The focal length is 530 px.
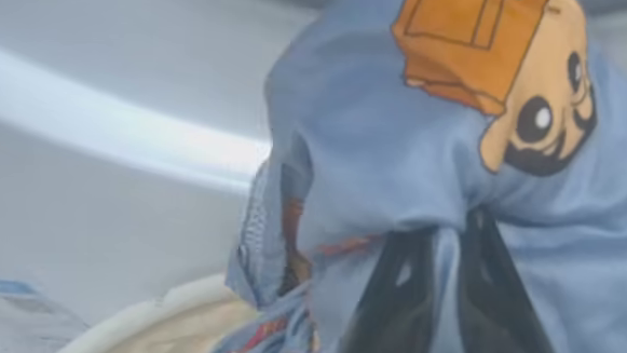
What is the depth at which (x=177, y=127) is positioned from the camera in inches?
8.72

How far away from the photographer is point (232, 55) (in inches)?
7.80

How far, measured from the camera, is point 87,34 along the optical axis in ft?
0.650

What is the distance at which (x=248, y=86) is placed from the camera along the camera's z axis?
0.205 metres

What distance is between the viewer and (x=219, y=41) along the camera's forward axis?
0.642ft

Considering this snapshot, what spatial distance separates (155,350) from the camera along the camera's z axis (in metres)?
0.293

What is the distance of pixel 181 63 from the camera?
0.202 metres

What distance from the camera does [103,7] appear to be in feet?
0.628
